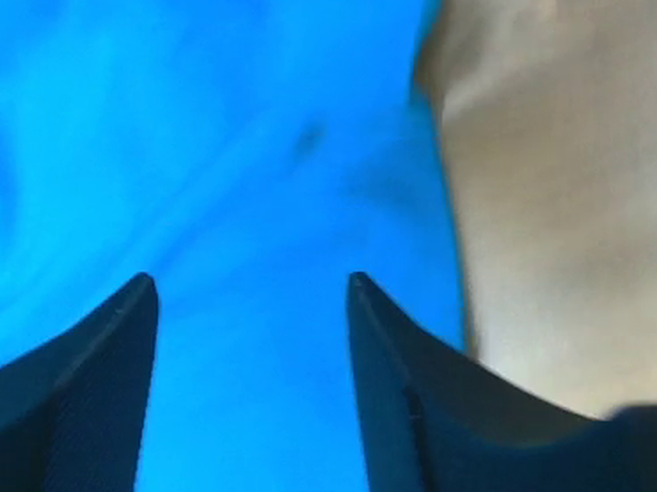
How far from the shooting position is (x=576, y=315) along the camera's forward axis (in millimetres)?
184

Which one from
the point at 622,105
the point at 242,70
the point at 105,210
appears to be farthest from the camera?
the point at 105,210

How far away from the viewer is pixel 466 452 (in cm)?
6.3

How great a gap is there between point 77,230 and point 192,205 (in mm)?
47

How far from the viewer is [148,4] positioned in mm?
186

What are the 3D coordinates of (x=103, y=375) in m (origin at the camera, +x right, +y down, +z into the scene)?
(-0.035, 0.020, 0.107)

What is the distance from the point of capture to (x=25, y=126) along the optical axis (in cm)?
22.1

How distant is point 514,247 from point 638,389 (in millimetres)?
47

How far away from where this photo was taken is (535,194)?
0.582ft

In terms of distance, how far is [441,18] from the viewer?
171 mm

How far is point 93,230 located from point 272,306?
0.218 ft

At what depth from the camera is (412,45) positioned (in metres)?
0.172

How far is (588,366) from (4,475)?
15.4 cm

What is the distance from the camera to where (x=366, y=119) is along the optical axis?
0.182 metres

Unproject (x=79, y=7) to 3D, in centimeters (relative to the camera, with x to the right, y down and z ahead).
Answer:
(-7.3, -7.0, 19.5)

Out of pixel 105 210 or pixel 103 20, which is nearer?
pixel 103 20

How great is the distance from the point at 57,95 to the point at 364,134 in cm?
10.0

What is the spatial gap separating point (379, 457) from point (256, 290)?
0.337 feet

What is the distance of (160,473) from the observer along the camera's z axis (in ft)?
0.834

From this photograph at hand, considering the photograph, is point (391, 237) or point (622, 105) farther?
point (391, 237)

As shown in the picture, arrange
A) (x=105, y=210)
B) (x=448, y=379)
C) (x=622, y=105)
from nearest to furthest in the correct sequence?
(x=448, y=379), (x=622, y=105), (x=105, y=210)

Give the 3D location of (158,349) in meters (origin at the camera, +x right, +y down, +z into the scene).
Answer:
(-0.058, 0.035, 0.235)

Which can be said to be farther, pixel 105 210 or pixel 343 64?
pixel 105 210
